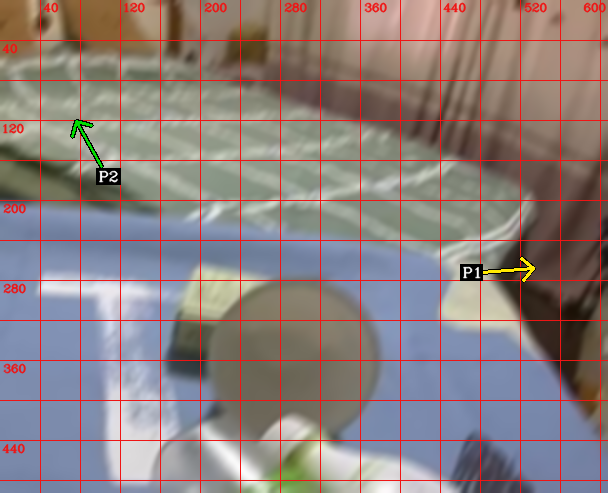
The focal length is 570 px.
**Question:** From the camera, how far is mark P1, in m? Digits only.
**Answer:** 3.0

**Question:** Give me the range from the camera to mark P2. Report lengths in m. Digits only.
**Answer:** 1.6

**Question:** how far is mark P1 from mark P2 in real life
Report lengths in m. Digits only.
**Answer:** 2.4

